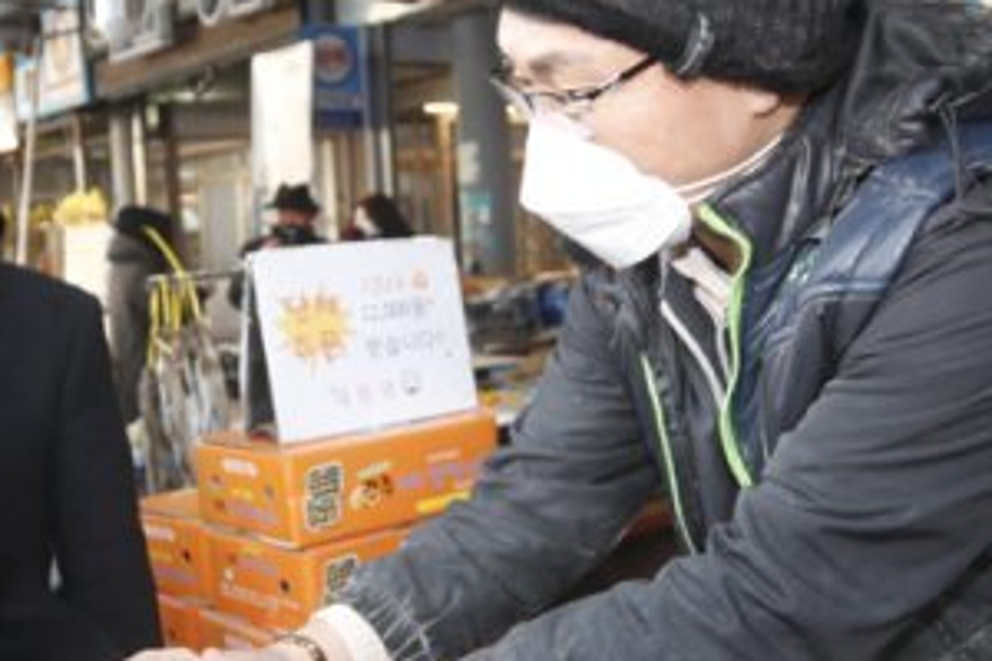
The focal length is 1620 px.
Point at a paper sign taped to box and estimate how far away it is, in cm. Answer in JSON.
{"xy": [362, 335], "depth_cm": 211.7}
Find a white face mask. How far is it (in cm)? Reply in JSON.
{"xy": [613, 193], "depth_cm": 113.2}
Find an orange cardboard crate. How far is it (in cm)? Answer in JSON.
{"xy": [342, 477], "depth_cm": 199.7}
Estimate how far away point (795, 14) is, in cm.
105.2
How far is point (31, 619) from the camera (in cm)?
153.5
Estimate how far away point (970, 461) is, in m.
0.985
